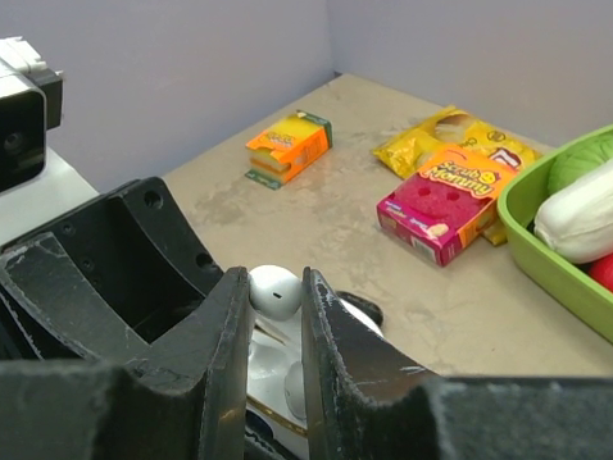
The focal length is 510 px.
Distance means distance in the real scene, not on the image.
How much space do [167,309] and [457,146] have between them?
21.18 inches

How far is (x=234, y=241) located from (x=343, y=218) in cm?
14.8

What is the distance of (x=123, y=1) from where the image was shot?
677 millimetres

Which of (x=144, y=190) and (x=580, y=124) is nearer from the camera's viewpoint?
(x=144, y=190)

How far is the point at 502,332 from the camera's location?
1.711ft

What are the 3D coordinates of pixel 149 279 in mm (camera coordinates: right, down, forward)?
(-63, 20, 199)

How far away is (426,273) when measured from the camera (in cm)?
59.0

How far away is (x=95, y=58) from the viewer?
686 millimetres

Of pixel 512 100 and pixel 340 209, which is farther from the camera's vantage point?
pixel 512 100

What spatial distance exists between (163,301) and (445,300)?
0.42 m

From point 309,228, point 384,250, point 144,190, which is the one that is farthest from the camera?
point 309,228

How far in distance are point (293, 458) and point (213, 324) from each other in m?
0.08

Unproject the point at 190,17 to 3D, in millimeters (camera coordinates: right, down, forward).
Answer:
(-178, -326, 754)

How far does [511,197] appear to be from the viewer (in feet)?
1.84

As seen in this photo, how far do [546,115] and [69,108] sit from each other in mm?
673

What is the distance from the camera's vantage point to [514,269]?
578 millimetres

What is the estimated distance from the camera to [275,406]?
15.6 cm

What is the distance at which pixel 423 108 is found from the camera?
847 millimetres

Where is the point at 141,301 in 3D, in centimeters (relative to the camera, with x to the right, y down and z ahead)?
(-6.6, 2.8, 19.8)

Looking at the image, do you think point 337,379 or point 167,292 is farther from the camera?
point 167,292

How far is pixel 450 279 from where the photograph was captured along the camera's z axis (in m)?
0.58

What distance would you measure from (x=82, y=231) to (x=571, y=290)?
0.46 m

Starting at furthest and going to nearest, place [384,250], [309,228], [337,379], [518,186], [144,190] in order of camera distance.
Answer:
[309,228] > [384,250] > [518,186] > [144,190] > [337,379]
